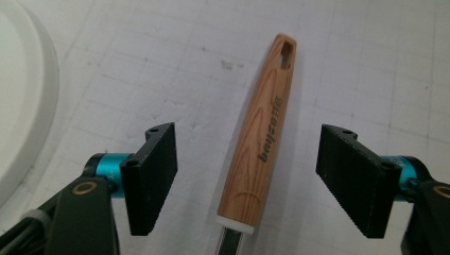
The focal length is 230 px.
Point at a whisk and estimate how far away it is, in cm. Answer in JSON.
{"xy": [262, 132], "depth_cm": 12.3}
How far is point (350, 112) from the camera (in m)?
0.149
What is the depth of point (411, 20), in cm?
17.0
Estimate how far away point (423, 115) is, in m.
0.148
